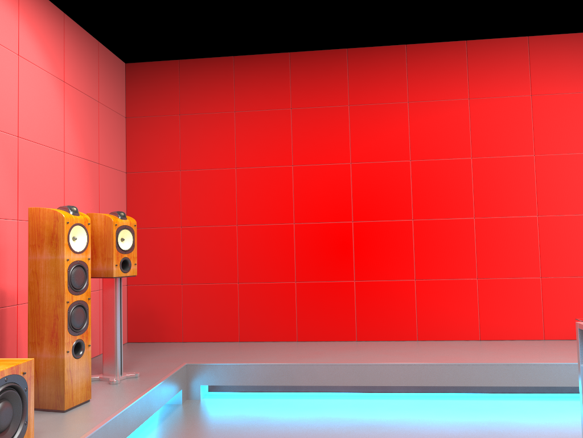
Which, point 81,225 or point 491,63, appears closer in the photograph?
point 81,225

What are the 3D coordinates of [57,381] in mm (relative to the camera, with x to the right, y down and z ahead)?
(-1183, 818, 2550)

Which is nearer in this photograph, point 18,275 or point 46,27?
point 18,275

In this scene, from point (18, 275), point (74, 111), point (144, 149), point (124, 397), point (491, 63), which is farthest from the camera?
point (144, 149)

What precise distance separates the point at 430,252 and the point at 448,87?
55.1 inches

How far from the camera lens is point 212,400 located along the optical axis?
3526 millimetres

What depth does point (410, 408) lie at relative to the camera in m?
3.24

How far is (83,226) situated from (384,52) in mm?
2895

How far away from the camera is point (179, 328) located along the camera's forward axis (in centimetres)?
439

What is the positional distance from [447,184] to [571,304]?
53.7 inches

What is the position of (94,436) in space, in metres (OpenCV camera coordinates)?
(-0.88, 0.97, 2.26)

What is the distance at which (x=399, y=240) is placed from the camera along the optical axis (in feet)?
13.9

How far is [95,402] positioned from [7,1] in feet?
7.73

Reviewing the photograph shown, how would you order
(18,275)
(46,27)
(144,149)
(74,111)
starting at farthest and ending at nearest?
1. (144,149)
2. (74,111)
3. (46,27)
4. (18,275)

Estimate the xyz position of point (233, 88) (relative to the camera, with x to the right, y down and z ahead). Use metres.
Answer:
(-0.51, -1.15, 4.45)

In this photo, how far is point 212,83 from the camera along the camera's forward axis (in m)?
4.48

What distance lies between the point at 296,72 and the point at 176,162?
132 centimetres

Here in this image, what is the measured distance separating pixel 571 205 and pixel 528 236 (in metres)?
0.43

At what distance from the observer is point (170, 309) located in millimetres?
4408

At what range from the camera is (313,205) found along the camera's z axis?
432 cm

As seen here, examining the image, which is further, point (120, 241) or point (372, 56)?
point (372, 56)

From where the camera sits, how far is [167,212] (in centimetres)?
446

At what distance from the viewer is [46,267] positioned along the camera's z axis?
8.53ft
